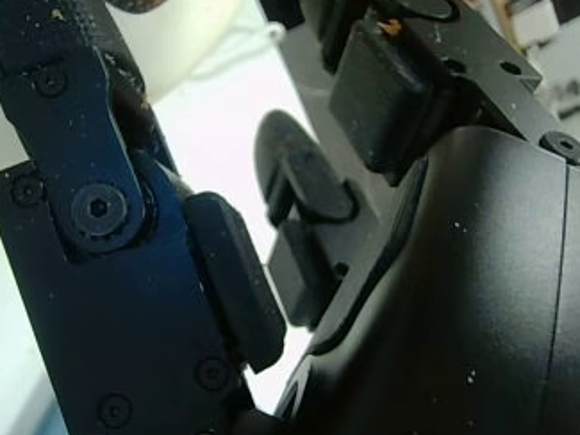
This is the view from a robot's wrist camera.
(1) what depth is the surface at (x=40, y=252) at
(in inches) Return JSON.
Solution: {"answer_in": 2.8}
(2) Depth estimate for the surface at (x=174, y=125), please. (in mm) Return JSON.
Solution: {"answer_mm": 373}
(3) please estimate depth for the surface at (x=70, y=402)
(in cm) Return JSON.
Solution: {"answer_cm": 6.8}
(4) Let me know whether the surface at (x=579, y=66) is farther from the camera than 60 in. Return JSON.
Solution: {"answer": true}
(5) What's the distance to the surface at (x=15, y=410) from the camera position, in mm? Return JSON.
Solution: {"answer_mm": 224}
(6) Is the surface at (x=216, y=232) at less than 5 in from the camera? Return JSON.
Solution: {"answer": true}
